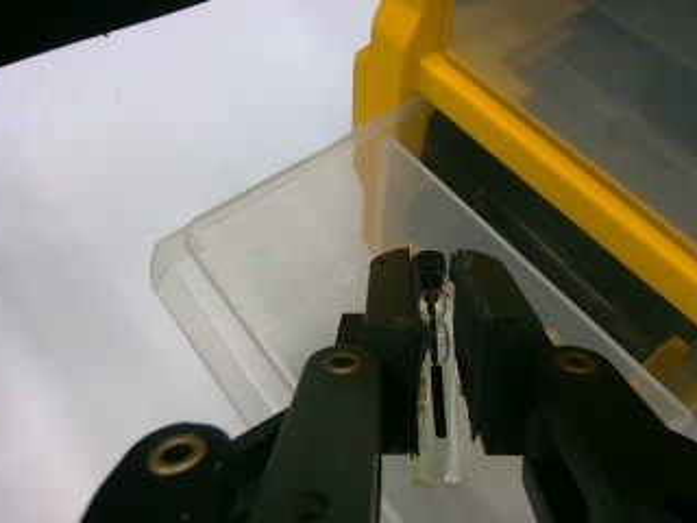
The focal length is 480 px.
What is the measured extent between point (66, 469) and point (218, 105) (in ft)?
0.68

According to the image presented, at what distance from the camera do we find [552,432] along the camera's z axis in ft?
0.20

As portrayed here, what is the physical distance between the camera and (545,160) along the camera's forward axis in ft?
0.39

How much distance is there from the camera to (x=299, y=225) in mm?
154

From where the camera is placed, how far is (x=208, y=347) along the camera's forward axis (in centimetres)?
11.5

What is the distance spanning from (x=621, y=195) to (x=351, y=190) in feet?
0.27

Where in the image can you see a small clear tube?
(434, 360)

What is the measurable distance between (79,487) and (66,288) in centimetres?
9.1

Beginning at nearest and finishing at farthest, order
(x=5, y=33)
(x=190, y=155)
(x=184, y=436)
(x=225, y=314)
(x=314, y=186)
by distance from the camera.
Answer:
(x=184, y=436) → (x=225, y=314) → (x=314, y=186) → (x=190, y=155) → (x=5, y=33)

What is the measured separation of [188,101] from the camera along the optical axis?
30.2cm

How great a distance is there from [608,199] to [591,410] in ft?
0.23

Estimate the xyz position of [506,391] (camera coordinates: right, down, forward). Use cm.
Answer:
(2.5, 2.1, 7.4)

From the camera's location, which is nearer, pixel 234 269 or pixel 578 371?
pixel 578 371

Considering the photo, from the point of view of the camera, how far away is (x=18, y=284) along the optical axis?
235mm

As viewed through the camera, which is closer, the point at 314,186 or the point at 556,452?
the point at 556,452

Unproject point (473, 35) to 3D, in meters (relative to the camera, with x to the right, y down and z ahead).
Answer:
(0.033, -0.060, 0.123)

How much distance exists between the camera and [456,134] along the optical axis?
164 mm

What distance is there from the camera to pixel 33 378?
0.694 ft
